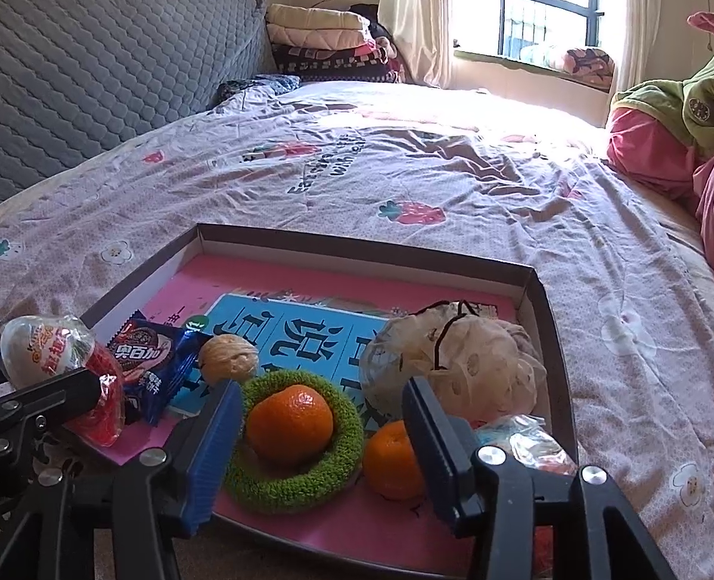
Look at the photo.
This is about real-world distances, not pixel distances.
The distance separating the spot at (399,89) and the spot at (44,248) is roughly 1285 mm.
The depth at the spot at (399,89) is 1241 mm.
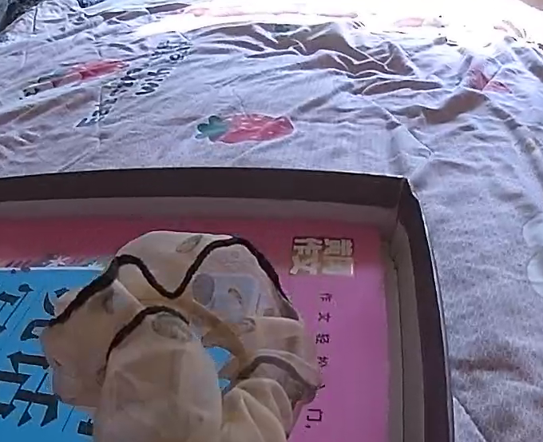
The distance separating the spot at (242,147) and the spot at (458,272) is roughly 188 mm.
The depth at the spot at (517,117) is 413 mm.
